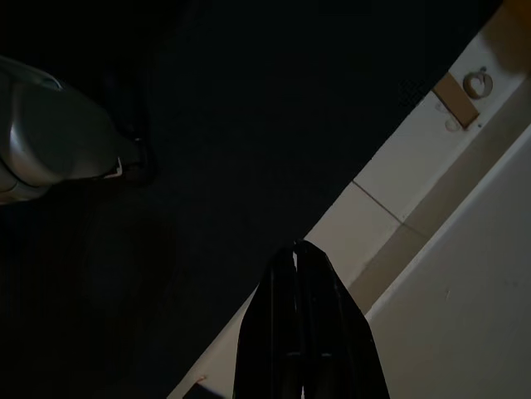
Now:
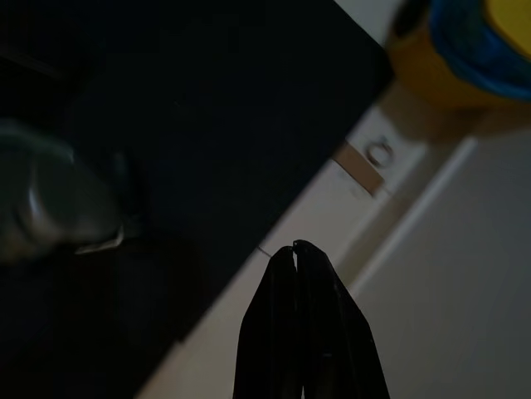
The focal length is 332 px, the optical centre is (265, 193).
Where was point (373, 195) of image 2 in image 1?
[466, 129]
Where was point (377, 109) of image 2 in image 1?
[479, 36]
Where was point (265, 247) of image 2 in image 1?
[358, 180]
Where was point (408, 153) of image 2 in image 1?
[506, 84]
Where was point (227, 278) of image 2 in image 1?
[320, 211]
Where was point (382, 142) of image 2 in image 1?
[482, 72]
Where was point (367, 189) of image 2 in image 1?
[462, 122]
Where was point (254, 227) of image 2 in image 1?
[350, 159]
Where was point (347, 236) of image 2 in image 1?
[437, 171]
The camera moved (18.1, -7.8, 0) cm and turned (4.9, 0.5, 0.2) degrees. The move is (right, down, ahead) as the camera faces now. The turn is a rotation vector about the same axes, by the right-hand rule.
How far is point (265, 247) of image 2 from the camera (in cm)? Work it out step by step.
In image 1: (358, 180)
Lens distortion: small
With the camera's turn undone = (358, 180) rotated by (-4.9, -0.5, -0.2) degrees = (355, 208)
Parallax in x = 355 - 265 = 90 px
Pixels from centre = 355 - 265 = 90 px
Depth = (focal length * move right - pixels from centre * move ahead) / parallax = (332 * 18.1 - 90 * 0) / 90 = (6009.2 - 0) / 90 = 6009.2 / 90 = 66.8 cm
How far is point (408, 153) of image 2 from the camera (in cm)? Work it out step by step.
In image 1: (506, 84)
Lens distortion: small
With the camera's turn undone = (506, 84) rotated by (-4.9, -0.5, -0.2) degrees = (496, 114)
Parallax in x = 496 - 408 = 88 px
Pixels from centre = 496 - 265 = 231 px
Depth = (focal length * move right - pixels from centre * move ahead) / parallax = (332 * 18.1 - 231 * 0) / 88 = (6009.2 - 0) / 88 = 6009.2 / 88 = 68.3 cm
